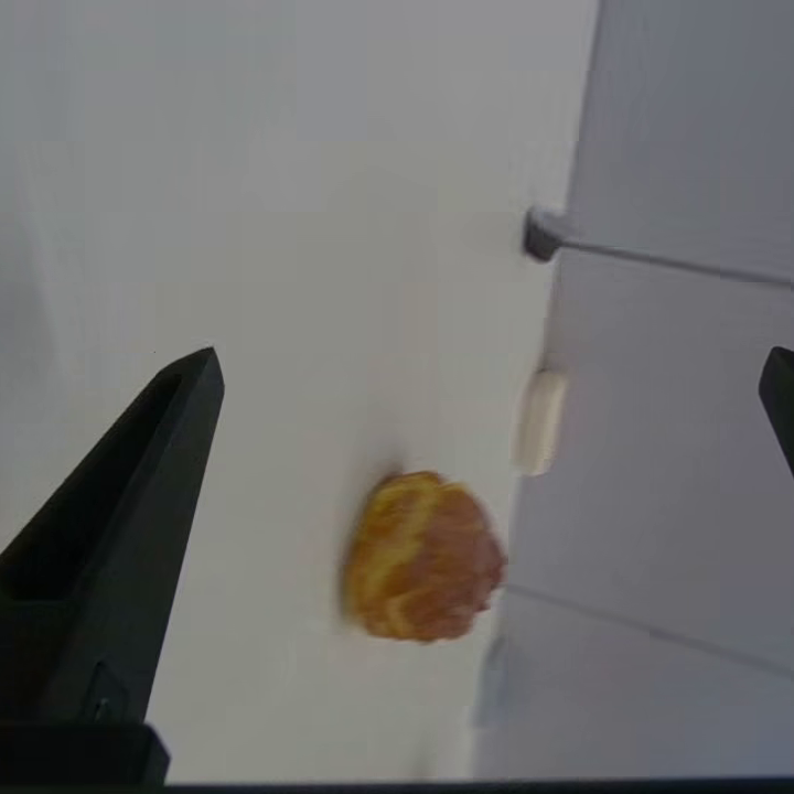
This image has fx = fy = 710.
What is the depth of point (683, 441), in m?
0.673
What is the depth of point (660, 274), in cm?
62.8
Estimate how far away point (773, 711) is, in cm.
73.8
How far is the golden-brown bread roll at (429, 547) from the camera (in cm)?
29.2
